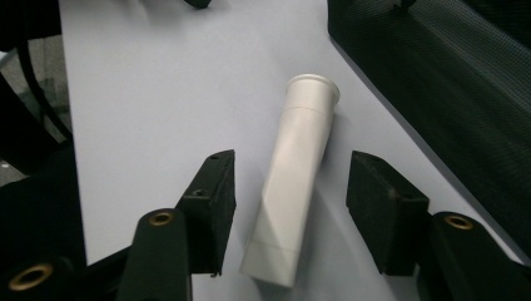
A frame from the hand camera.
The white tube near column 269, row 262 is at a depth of 0.095 m.
